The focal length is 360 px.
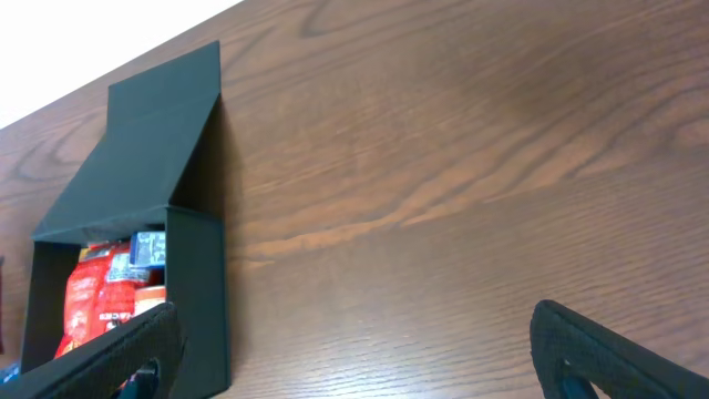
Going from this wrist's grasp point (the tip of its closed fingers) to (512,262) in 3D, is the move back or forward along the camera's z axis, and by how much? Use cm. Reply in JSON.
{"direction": "forward", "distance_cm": 20.6}

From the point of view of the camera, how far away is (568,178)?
29.9 cm

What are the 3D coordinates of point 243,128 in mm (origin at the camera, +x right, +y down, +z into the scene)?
(-129, -84, 430)

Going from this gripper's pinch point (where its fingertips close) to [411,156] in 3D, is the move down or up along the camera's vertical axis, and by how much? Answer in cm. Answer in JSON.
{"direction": "up", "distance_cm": 7.5}

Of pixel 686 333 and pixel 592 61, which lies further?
pixel 592 61

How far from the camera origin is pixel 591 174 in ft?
0.965

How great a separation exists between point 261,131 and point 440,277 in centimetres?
25.6

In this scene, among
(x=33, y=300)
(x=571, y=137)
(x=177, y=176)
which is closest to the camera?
(x=571, y=137)

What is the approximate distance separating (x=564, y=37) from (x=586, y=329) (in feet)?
1.106

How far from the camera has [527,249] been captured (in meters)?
0.299

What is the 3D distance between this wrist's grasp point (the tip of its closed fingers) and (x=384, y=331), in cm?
24.7

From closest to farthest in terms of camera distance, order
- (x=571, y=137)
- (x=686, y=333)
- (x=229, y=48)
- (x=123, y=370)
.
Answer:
(x=123, y=370) → (x=686, y=333) → (x=571, y=137) → (x=229, y=48)

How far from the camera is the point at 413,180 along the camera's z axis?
1.130 ft

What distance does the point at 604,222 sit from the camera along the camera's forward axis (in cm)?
28.4

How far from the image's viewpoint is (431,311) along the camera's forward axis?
31.4 cm

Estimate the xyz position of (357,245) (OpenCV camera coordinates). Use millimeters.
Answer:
(6, 46, 350)

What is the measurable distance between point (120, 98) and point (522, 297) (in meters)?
0.577

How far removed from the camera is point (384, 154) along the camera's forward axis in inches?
14.17

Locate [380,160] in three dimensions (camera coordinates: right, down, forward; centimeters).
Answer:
(2.9, -3.8, 36.1)

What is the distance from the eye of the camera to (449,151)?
1.111ft

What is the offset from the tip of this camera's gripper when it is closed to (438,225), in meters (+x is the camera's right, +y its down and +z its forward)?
(0.079, -0.010, 0.233)

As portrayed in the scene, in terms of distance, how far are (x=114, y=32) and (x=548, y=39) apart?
1.800 ft

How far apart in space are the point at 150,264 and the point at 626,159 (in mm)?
444

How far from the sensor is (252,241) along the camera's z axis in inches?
15.45

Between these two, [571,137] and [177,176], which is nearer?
[571,137]

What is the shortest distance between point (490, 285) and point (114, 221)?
367mm

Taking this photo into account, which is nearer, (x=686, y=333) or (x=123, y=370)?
(x=123, y=370)
